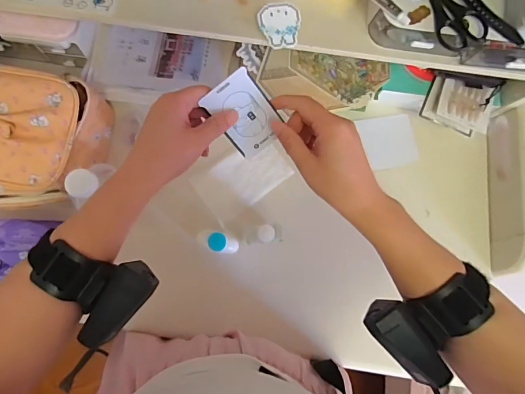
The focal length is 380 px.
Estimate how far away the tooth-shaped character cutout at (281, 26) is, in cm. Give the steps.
Edge pixels: (278, 3), (278, 49)
Actual size ≈ 6.4 cm
Size in pixels = 49 − 3 = 46 px
Depth = focal length × actual size / size in pixels = 380 × 6.4 / 46 = 52.9 cm
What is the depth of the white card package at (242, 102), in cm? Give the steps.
Edge pixels: (218, 85), (268, 142)
Actual size ≈ 7.3 cm
Size in pixels = √((268 − 218)² + (142 − 85)²) = 76 px
Depth = focal length × actual size / size in pixels = 380 × 7.3 / 76 = 36.5 cm
